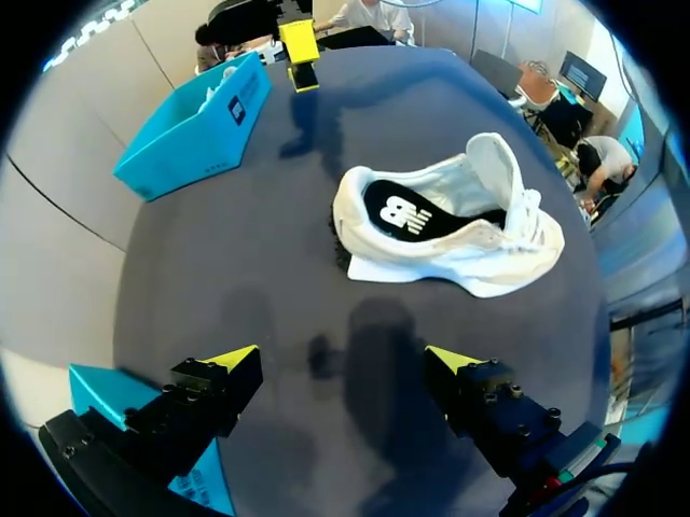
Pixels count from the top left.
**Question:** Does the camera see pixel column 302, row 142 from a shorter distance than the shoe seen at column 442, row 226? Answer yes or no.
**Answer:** no

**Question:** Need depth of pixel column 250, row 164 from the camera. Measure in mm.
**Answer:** 364 mm

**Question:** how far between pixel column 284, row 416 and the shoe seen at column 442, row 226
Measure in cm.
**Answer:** 27.5 cm

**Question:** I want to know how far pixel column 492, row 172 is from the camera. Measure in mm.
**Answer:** 151 mm

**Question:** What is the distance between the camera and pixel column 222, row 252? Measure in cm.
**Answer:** 30.4 cm

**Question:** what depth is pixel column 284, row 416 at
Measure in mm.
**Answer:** 216 mm

